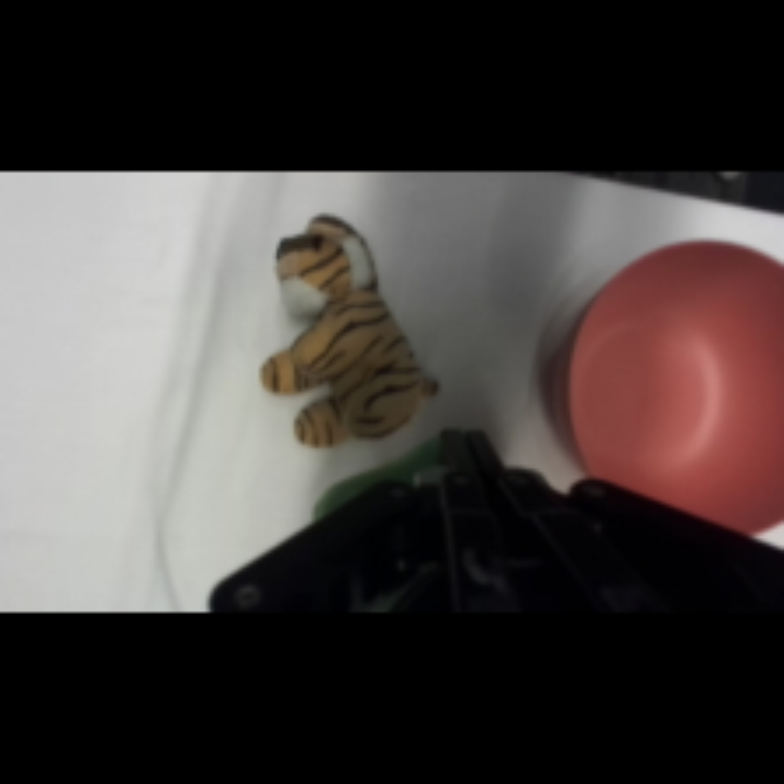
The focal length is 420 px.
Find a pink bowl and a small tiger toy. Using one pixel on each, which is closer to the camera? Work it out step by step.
Pink bowl: at (673, 390), depth ≈ 31.1 cm
Small tiger toy: at (344, 341), depth ≈ 23.7 cm
Compare the depths: 23.7 < 31.1
Closer: small tiger toy
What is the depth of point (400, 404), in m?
0.234
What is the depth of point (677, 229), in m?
0.312
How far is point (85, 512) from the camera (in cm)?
28.2
